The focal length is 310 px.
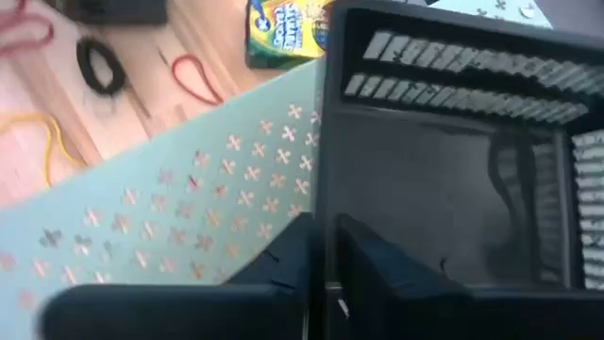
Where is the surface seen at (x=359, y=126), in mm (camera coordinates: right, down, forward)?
(28, -22, 147)

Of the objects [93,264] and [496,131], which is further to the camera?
[496,131]

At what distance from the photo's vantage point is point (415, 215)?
0.14m

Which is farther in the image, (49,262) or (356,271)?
(49,262)

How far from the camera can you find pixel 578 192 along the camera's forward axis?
159 mm

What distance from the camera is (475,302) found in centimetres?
3.5

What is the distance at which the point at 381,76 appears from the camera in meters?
0.13

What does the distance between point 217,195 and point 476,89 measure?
12.5 cm

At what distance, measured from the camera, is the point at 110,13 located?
287 millimetres

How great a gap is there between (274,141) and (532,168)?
0.449ft

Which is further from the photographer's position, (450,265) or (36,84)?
(36,84)

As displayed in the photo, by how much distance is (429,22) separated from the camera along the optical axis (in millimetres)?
103

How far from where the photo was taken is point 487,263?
0.15 metres

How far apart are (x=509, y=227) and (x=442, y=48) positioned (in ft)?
0.32

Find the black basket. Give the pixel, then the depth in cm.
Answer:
(453, 190), 14.9 cm

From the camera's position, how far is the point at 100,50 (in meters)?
0.28

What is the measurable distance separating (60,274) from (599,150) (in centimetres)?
25.2

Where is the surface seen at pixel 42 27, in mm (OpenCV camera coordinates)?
(-235, -132, 279)
